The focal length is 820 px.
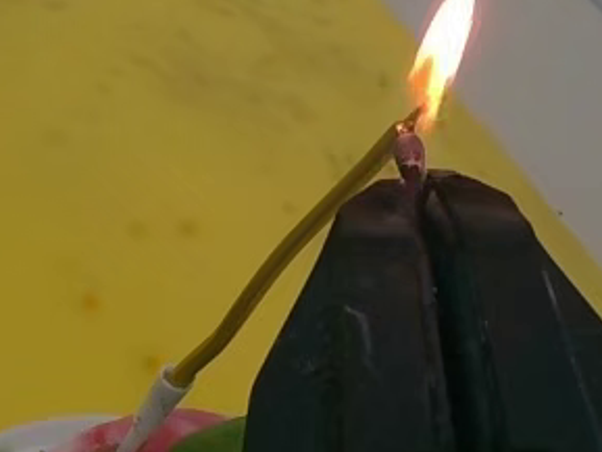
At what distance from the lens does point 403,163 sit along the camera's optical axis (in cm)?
10.2

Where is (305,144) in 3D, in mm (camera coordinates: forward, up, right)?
(341, 35, 2)

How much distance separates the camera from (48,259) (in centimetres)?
25.3

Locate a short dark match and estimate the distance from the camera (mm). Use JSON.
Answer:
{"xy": [409, 159], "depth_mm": 105}

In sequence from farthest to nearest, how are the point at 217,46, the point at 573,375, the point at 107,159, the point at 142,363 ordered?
the point at 217,46
the point at 107,159
the point at 142,363
the point at 573,375

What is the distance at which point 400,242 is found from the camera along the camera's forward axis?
0.078m

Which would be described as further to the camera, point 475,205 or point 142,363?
point 142,363

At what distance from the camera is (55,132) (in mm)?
285

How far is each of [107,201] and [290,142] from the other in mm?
90

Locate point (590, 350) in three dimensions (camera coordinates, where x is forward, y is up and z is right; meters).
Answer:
(0.068, -0.010, 0.024)

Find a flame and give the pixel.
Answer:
[440,46]

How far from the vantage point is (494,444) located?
0.063 meters

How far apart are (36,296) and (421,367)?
19.8cm

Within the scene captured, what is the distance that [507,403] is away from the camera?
0.210 feet

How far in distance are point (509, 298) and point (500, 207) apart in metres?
0.014

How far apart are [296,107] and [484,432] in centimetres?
29.8

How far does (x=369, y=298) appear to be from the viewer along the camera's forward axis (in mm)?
72

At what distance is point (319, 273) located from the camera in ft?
0.246

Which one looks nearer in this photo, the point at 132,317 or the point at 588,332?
the point at 588,332
